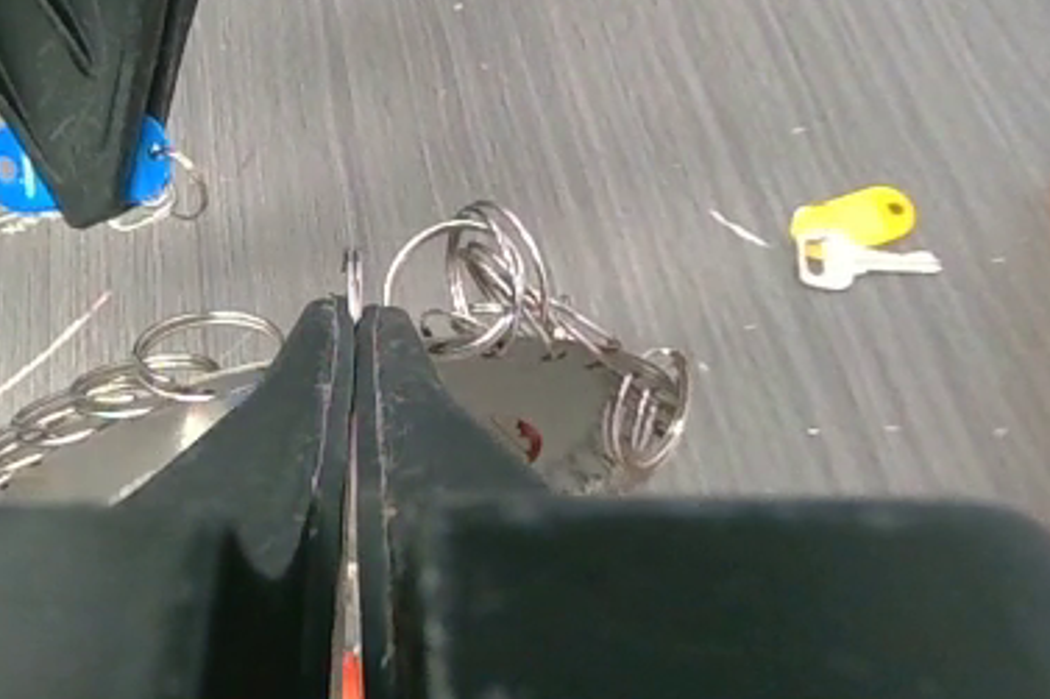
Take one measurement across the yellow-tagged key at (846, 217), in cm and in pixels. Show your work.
Physical span ≈ 4.7 cm
Endpoints: (792, 217), (914, 217)
Span in pixels = 914 - 792 = 122 px
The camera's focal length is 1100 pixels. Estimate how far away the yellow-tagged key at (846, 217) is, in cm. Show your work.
Distance from the camera = focal length · physical span / span in pixels = 1100 · 4.7 / 122 = 42.4 cm
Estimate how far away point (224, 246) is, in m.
0.439
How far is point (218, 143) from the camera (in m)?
0.467
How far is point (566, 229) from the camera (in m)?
0.431
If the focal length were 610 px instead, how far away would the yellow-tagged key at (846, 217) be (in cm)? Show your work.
Distance from the camera = focal length · physical span / span in pixels = 610 · 4.7 / 122 = 23.5 cm
